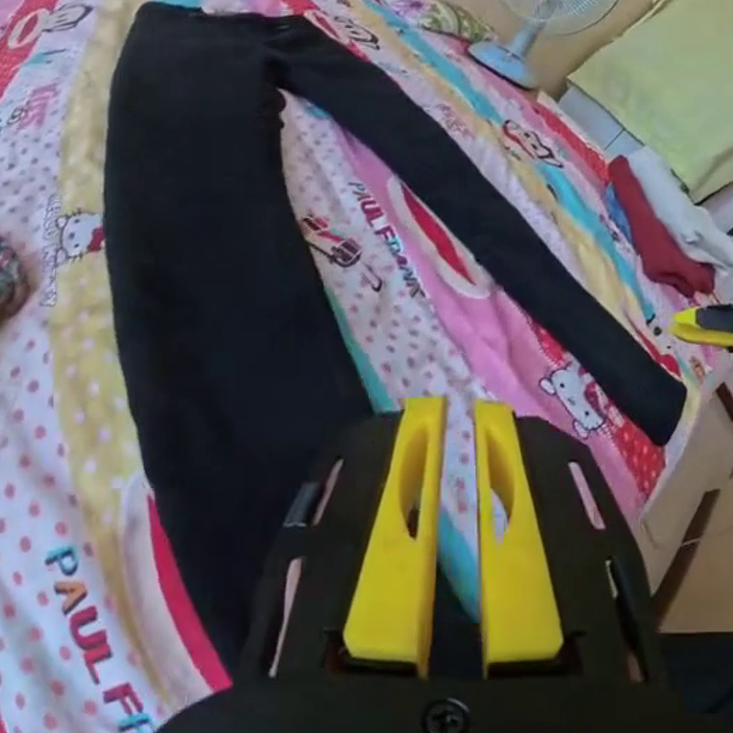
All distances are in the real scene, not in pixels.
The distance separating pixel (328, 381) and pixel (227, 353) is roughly 7.5 centimeters.
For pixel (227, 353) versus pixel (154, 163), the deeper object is pixel (154, 163).
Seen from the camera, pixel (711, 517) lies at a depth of 127.9 centimeters.
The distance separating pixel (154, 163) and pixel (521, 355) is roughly 43.0 centimeters.
